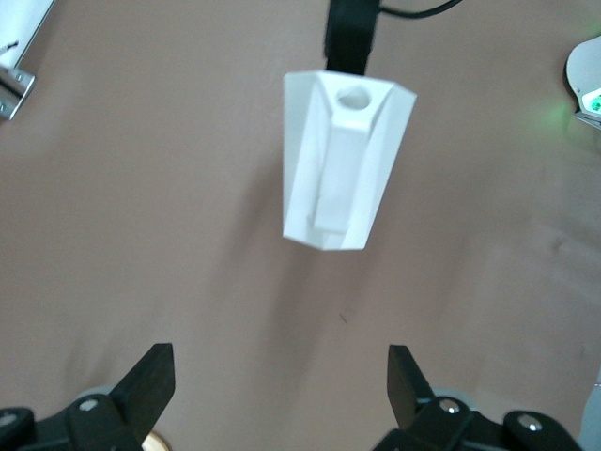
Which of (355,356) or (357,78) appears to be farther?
(355,356)

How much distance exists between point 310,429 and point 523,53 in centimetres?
84.5

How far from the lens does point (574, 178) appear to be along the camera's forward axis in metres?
0.735

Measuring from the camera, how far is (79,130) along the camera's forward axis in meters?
0.610

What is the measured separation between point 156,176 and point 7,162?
9.29 inches

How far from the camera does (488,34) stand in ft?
2.424

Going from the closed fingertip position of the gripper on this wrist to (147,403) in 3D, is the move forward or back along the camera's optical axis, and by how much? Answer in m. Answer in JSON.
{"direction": "back", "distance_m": 0.038}

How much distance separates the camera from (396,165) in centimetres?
68.3

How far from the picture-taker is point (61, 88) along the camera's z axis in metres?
0.613

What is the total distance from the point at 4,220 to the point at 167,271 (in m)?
0.270

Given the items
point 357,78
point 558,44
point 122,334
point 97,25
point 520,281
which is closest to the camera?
point 357,78

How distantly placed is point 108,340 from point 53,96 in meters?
0.420

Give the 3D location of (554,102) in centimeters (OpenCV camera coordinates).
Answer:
(51.9, -26.2, 74.6)

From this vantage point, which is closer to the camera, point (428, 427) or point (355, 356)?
point (428, 427)

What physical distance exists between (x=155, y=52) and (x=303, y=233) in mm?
596

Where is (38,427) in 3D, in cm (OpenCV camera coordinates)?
(-7.4, 5.6, 10.2)

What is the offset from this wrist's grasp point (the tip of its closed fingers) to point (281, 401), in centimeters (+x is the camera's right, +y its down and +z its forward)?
(-2.7, 23.0, 45.1)

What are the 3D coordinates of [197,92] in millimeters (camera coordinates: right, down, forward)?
(-188, -243, 644)

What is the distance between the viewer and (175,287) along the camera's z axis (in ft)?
1.996

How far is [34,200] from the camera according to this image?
590mm

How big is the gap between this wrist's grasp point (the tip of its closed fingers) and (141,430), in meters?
0.060

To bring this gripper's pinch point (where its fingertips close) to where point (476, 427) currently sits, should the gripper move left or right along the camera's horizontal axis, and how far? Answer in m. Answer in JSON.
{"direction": "right", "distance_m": 0.059}

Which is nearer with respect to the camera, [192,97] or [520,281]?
[192,97]

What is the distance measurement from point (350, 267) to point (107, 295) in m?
0.412

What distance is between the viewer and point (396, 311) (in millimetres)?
656

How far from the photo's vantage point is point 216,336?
61.0 cm

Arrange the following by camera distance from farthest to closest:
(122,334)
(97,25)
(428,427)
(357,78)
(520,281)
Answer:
(520,281), (97,25), (122,334), (357,78), (428,427)
